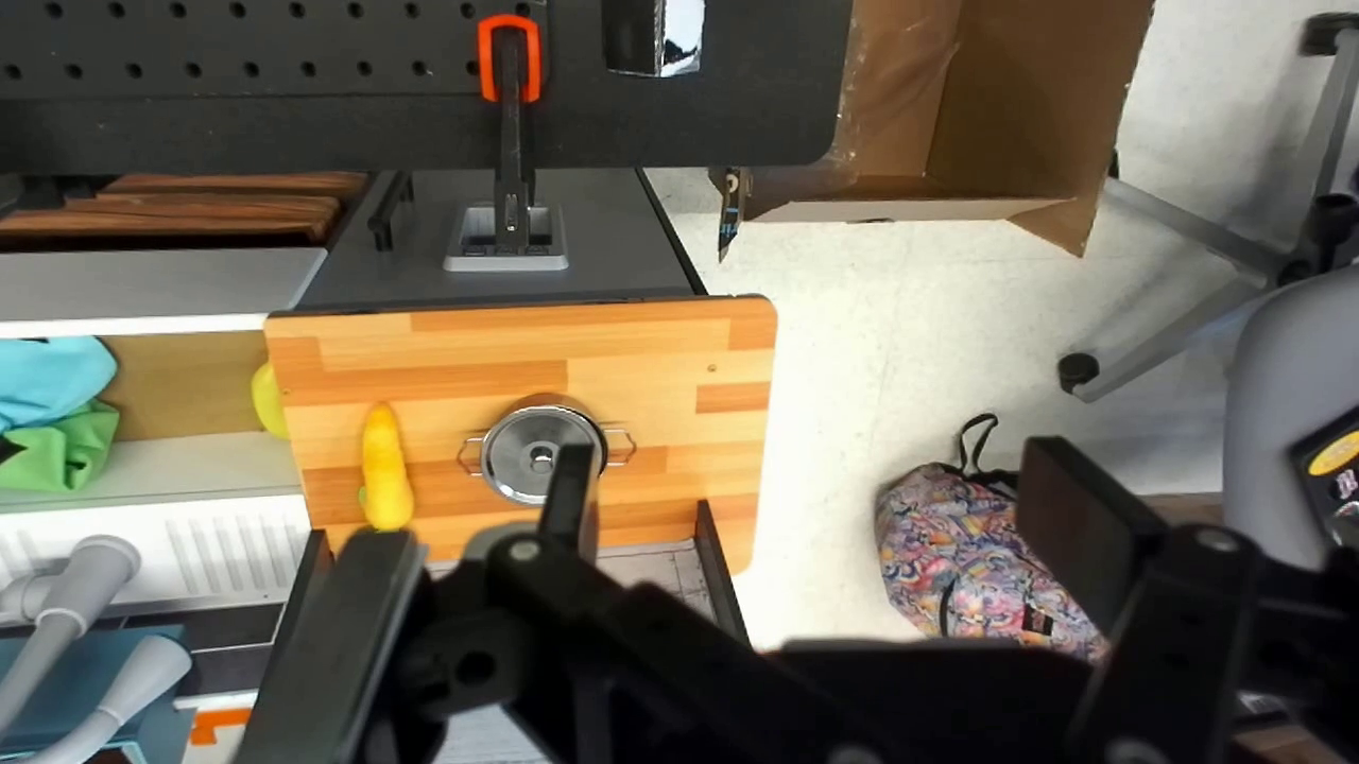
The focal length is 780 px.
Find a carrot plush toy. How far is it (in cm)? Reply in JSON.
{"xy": [384, 461], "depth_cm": 61.0}
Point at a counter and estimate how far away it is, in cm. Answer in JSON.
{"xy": [648, 349], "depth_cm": 63.0}
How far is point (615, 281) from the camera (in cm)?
65.1
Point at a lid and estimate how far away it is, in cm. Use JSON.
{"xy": [520, 452], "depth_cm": 62.7}
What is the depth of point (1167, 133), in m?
1.20
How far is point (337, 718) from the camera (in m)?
0.08
